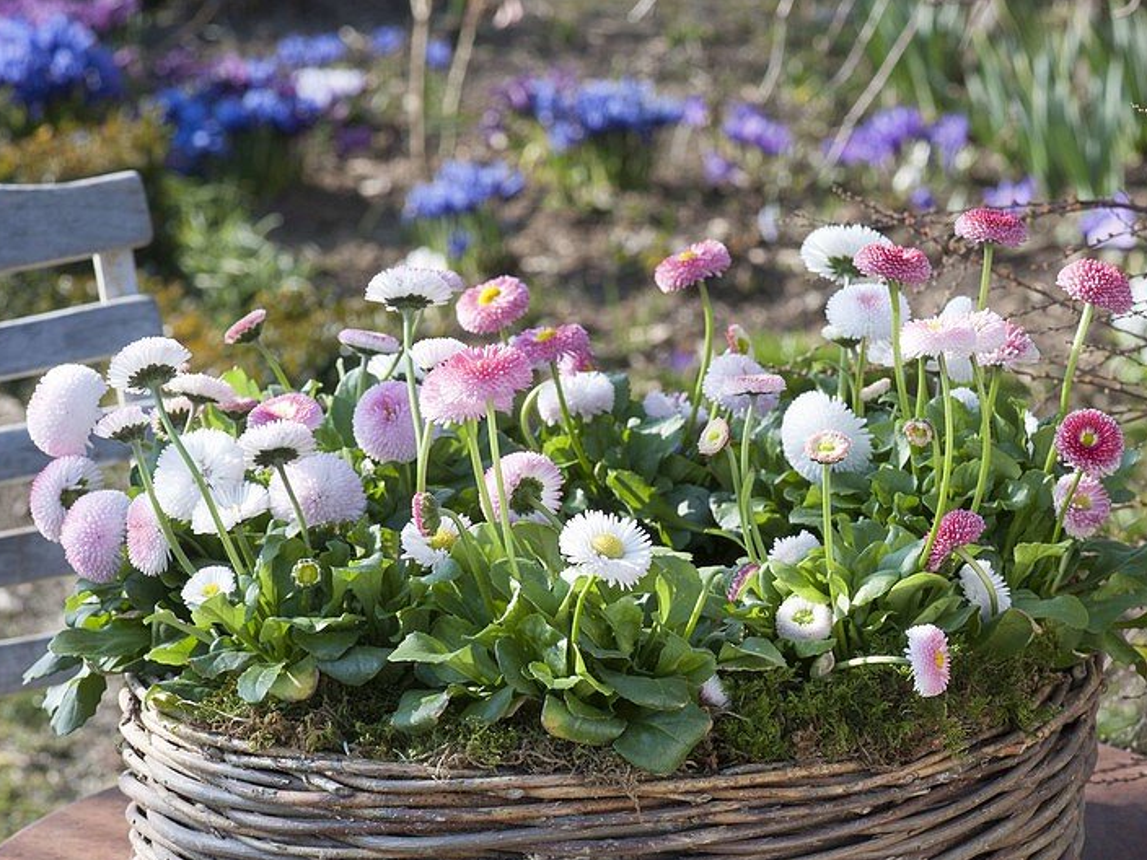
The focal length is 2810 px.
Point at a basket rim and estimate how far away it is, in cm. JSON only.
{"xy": [515, 781], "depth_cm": 116.4}
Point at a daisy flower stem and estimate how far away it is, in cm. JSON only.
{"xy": [944, 460], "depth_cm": 128.0}
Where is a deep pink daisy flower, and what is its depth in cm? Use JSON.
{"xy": [474, 385], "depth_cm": 120.3}
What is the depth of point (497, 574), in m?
1.233
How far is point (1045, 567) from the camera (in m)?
1.283
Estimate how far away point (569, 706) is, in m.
1.166
